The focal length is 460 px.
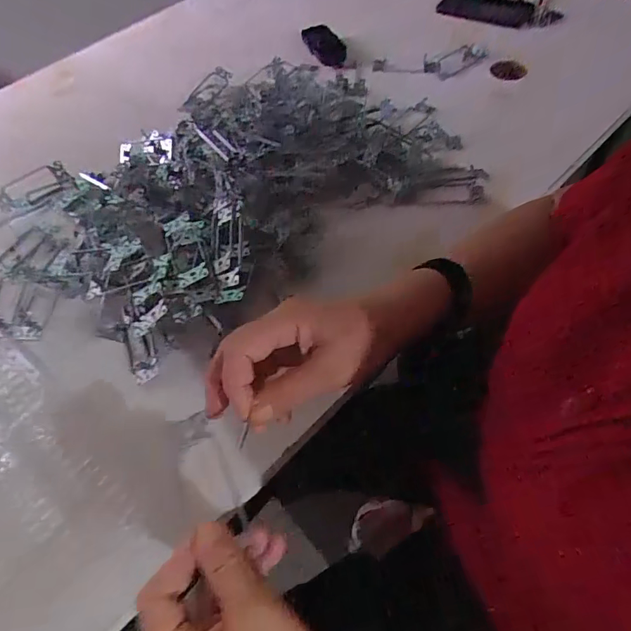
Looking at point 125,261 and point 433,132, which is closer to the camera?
point 125,261

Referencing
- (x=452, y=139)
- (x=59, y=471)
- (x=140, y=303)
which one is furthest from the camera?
(x=452, y=139)

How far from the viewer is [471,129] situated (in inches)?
26.06

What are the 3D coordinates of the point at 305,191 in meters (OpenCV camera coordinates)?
(-0.013, -0.158, 0.591)

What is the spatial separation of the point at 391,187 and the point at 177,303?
0.308m

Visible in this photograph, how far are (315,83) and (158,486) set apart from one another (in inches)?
24.73

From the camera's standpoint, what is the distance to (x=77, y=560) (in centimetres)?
40.6

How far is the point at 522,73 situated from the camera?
727 millimetres

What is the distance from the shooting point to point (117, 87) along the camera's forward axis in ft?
3.307

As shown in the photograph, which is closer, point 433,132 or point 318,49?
point 433,132

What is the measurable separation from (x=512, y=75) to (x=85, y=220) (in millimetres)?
668

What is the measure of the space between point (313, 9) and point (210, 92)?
1.642ft

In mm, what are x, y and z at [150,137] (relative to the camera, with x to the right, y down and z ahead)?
(-238, -256, 669)

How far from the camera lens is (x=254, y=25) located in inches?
37.76

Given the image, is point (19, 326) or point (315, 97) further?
point (315, 97)

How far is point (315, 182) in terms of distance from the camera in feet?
1.959

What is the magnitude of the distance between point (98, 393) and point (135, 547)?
0.532ft

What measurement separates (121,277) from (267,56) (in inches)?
30.93

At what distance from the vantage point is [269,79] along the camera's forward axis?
0.752m

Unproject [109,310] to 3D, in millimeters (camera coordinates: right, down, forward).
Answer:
(-239, -6, 538)

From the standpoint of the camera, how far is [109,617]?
0.390 m

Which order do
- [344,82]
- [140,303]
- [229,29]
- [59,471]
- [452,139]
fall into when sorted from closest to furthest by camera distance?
[59,471] → [140,303] → [452,139] → [344,82] → [229,29]

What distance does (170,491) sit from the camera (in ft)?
1.423
